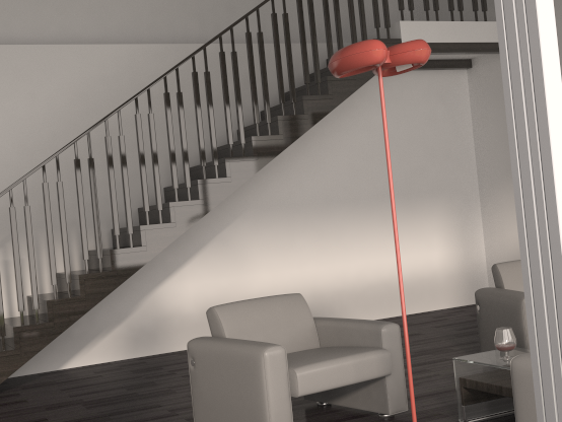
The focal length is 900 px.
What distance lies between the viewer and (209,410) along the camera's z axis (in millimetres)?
5058

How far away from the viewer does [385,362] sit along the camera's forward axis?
4940 mm

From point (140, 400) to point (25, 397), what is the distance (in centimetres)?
115

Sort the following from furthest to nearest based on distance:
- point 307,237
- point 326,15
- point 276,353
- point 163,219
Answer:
point 307,237 → point 326,15 → point 163,219 → point 276,353

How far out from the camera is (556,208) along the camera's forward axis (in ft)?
7.07

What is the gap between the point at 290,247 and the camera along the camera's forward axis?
929 cm

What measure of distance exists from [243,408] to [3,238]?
4152 millimetres

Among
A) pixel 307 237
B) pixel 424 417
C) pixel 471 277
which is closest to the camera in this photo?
pixel 424 417

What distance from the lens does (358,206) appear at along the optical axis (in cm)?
964

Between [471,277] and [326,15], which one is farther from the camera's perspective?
[471,277]

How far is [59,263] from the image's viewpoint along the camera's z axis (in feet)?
27.3

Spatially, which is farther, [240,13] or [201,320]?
[240,13]

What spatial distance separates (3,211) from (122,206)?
1.09 metres

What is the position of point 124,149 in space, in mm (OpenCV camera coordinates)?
(-1323, -518, 7598)

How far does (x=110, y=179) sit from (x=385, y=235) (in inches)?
136

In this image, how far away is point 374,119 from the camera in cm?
978

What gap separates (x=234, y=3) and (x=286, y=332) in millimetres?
5794

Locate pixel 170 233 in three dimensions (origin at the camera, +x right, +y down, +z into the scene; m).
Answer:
(-0.94, 0.20, 7.73)

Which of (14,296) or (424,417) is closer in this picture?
(424,417)

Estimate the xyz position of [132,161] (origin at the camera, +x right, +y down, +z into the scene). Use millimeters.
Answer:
(-1426, -472, 8636)

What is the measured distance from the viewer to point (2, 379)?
711cm

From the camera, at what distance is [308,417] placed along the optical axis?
209 inches

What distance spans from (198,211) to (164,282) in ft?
3.86
